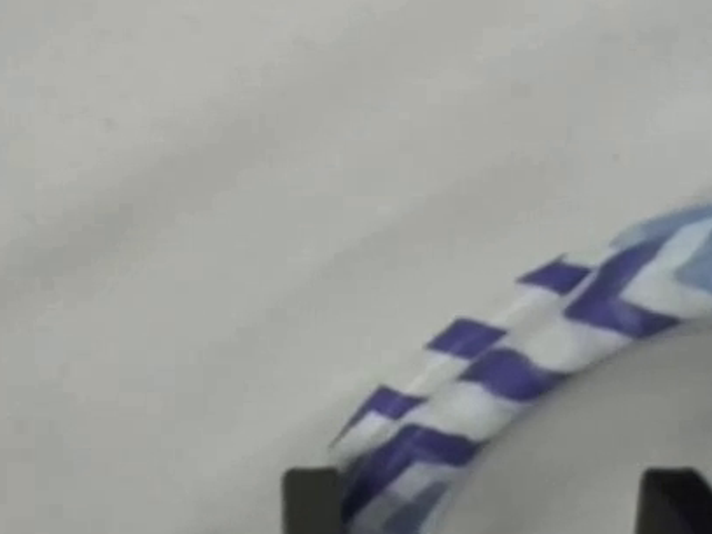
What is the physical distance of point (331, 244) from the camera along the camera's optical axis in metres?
0.20

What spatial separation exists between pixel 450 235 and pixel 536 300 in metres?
0.04

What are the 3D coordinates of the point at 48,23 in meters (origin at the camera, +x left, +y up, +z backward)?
(0.043, 0.033, -0.178)

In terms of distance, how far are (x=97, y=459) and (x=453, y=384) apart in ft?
0.24

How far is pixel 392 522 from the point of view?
0.16 metres

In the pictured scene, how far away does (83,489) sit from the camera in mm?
205

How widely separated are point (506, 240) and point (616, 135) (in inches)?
0.88

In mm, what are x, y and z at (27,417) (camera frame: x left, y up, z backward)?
(52, -24, -199)

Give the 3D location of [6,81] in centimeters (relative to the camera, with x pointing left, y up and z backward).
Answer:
(4.9, 2.6, -18.0)

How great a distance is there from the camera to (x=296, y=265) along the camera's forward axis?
197mm

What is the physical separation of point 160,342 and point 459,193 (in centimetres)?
5.1

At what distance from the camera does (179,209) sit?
7.51 inches

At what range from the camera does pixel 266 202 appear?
193mm

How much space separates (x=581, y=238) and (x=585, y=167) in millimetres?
12

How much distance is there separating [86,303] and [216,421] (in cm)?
2.9

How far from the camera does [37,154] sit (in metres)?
0.18

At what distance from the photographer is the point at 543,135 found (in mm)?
196

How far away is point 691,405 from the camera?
0.22 m
